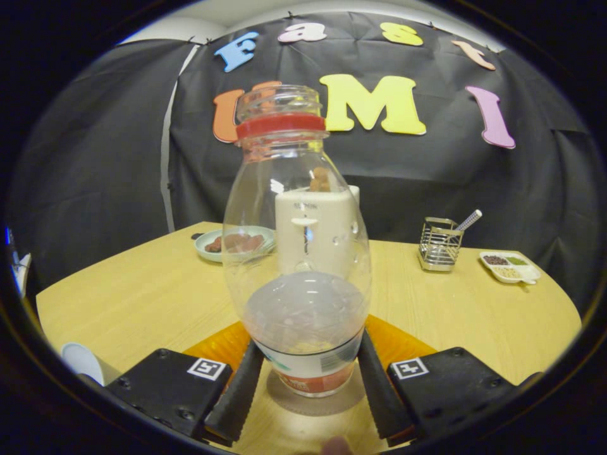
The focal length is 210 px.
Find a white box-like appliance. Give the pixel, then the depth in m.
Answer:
(335, 234), 0.078 m

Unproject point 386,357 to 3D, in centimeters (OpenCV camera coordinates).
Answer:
(4.3, 7.7, 8.1)

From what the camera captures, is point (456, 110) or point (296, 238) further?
point (456, 110)

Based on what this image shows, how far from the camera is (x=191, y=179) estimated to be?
2.807 ft

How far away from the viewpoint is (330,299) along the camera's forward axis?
0.08 metres

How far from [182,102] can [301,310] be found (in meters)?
1.28

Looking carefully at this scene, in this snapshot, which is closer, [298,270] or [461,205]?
[298,270]

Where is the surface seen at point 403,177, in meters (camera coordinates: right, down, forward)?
(0.290, -0.172, 0.544)

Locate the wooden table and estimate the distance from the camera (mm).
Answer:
[152,297], 282 mm

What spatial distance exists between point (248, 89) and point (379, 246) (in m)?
0.87

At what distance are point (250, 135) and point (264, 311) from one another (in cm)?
8.6

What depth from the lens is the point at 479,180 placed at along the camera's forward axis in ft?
1.48

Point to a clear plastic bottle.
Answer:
(303, 253)

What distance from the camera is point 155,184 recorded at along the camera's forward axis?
0.81 metres

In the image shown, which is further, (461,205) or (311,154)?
(461,205)

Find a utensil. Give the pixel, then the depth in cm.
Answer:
[441, 243], 35.1 cm

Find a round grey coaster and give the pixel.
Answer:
(341, 401)

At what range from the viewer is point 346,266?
3.22 inches

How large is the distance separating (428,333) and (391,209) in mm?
451

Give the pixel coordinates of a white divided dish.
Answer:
(509, 266)

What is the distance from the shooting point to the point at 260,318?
3.27 inches

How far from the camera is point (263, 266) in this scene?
7.8cm

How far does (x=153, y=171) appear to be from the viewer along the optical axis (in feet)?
2.60
